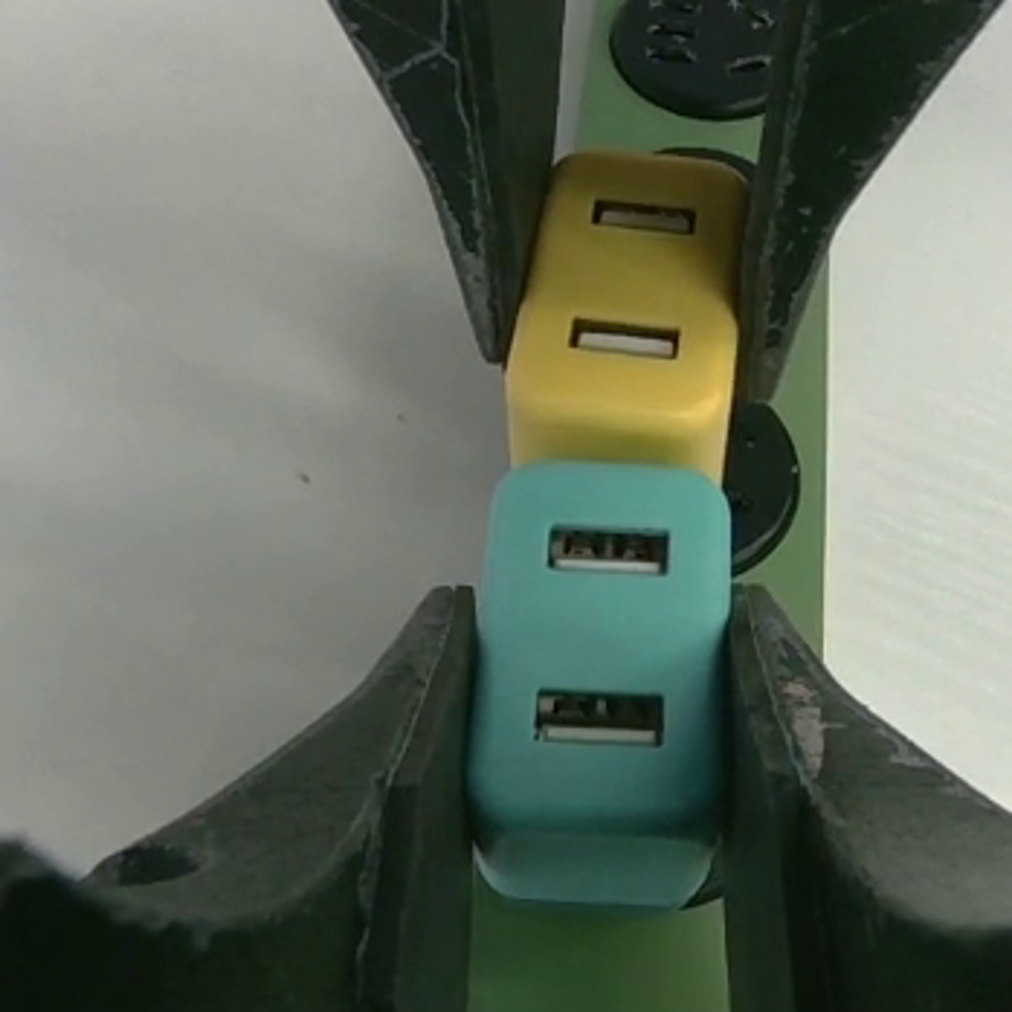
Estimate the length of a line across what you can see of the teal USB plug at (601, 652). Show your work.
True span ~ 4.6 cm
Opposite edges: (588, 903), (612, 466)
Span in the image = sqrt((612 - 588)**2 + (903 - 466)**2) = 438 px
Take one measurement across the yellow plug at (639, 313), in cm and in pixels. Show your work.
True span ~ 2.4 cm
Opposite edges: (522, 305), (736, 321)
Span in the image = sqrt((736 - 522)**2 + (321 - 305)**2) = 215 px
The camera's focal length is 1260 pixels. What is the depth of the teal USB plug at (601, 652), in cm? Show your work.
Distance = focal length * true span / span in the image = 1260 * 4.6 / 438 = 13.2 cm
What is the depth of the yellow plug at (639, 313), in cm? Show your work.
Distance = focal length * true span / span in the image = 1260 * 2.4 / 215 = 14.1 cm
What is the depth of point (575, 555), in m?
0.131
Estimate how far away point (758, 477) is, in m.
0.180
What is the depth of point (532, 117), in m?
0.135
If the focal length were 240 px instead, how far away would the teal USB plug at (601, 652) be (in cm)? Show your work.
Distance = focal length * true span / span in the image = 240 * 4.6 / 438 = 2.5 cm
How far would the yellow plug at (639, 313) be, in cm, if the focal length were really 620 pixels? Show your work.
Distance = focal length * true span / span in the image = 620 * 2.4 / 215 = 6.9 cm
